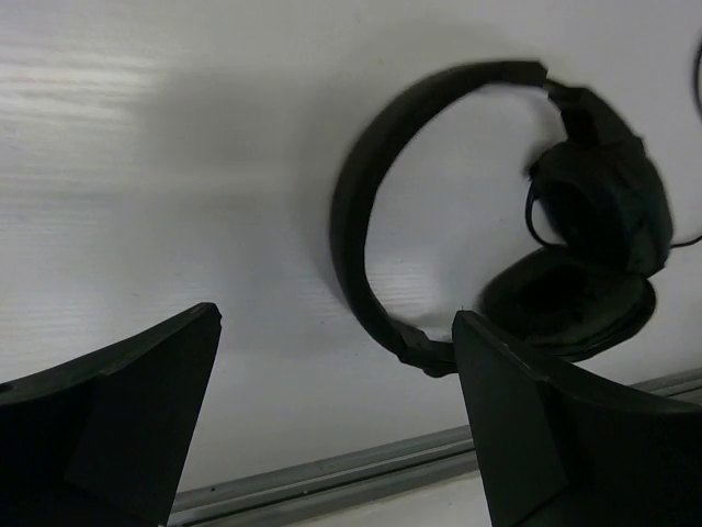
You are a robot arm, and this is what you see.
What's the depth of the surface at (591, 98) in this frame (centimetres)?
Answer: 21.2
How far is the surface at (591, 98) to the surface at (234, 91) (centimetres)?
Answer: 17.3
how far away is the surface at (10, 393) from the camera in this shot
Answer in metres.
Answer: 0.072
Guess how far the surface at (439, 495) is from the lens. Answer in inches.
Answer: 12.9
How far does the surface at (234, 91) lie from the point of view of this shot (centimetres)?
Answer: 19.1
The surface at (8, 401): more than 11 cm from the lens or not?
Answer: no
